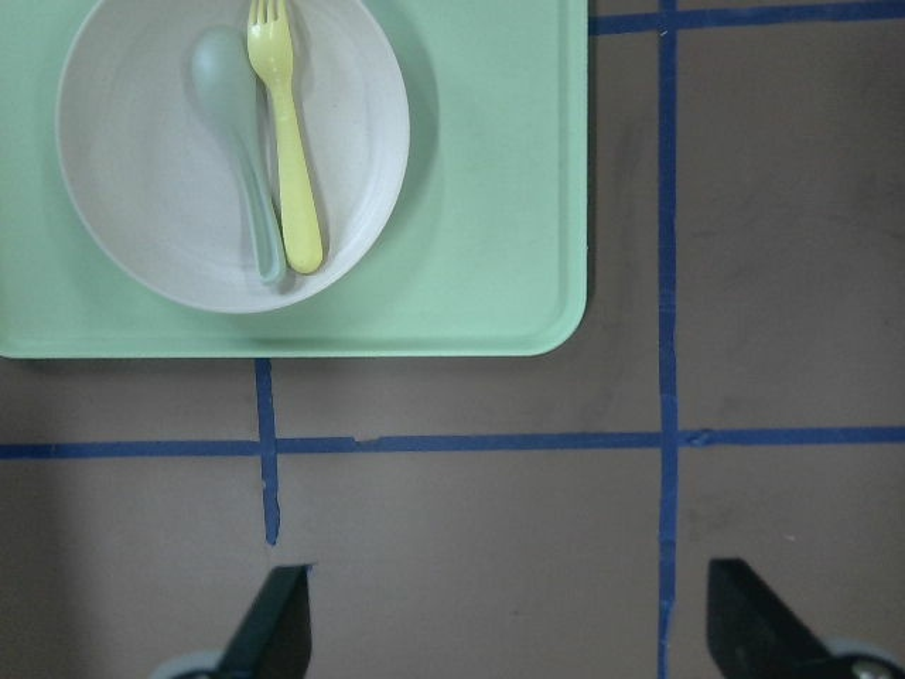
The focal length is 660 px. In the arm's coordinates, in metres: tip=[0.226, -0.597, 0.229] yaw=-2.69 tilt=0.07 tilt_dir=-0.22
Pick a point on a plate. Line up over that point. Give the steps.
Plate: pixel (149, 180)
Spot straight below the gripper: (502, 413)
Offset right in the image ≈ -0.204 m
Offset up in the image ≈ 0.145 m
Image right, in the arm's axes = (cos(yaw), sin(yaw)) = (cos(-2.69), sin(-2.69)) = (-0.900, -0.436)
Image up, in the arm's axes = (-sin(yaw), cos(yaw)) = (0.436, -0.900)
Move = offset right × image right + offset up × image up = -0.204 × (-0.900, -0.436) + 0.145 × (0.436, -0.900) = (0.247, -0.042) m
New position = tip + move = (0.226, -0.597) + (0.247, -0.042) = (0.473, -0.639) m
Distance to move = √(0.247² + (-0.042)²) = 0.251 m
Lined up before the move (within 0.02 m)? 0.251 ≥ 0.02, so no
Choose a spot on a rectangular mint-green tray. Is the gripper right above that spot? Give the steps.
Rectangular mint-green tray: pixel (473, 272)
Spot straight below the gripper: (502, 413)
Offset right in the image ≈ -0.015 m
Offset up in the image ≈ 0.085 m
Image right, in the arm's axes = (cos(yaw), sin(yaw)) = (cos(-2.69), sin(-2.69)) = (-0.900, -0.436)
Image up, in the arm's axes = (-sin(yaw), cos(yaw)) = (0.436, -0.900)
Move = offset right × image right + offset up × image up = -0.015 × (-0.900, -0.436) + 0.085 × (0.436, -0.900) = (0.051, -0.070) m
New position = tip + move = (0.226, -0.597) + (0.051, -0.070) = (0.277, -0.667) m
Distance to move = √(0.051² + (-0.070)²) = 0.087 m
Lined up (within 0.02 m)? 0.087 ≥ 0.02, so no
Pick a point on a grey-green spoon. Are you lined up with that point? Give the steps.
Grey-green spoon: pixel (224, 81)
Spot straight below the gripper: (502, 413)
Offset right in the image ≈ -0.152 m
Offset up in the image ≈ 0.195 m
Image right, in the arm's axes = (cos(yaw), sin(yaw)) = (cos(-2.69), sin(-2.69)) = (-0.900, -0.436)
Image up, in the arm's axes = (-sin(yaw), cos(yaw)) = (0.436, -0.900)
Move = offset right × image right + offset up × image up = -0.152 × (-0.900, -0.436) + 0.195 × (0.436, -0.900) = (0.222, -0.109) m
New position = tip + move = (0.226, -0.597) + (0.222, -0.109) = (0.448, -0.706) m
Distance to move = √(0.222² + (-0.109)²) = 0.247 m
Lined up (within 0.02 m)? 0.247 ≥ 0.02, so no
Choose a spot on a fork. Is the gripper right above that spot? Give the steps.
Fork: pixel (277, 74)
Spot straight below the gripper: (502, 413)
Offset right in the image ≈ -0.120 m
Offset up in the image ≈ 0.196 m
Image right, in the arm's axes = (cos(yaw), sin(yaw)) = (cos(-2.69), sin(-2.69)) = (-0.900, -0.436)
Image up, in the arm's axes = (-sin(yaw), cos(yaw)) = (0.436, -0.900)
Move = offset right × image right + offset up × image up = -0.120 × (-0.900, -0.436) + 0.196 × (0.436, -0.900) = (0.193, -0.124) m
New position = tip + move = (0.226, -0.597) + (0.193, -0.124) = (0.419, -0.721) m
Distance to move = √(0.193² + (-0.124)²) = 0.229 m
Lined up (within 0.02 m)? 0.229 ≥ 0.02, so no
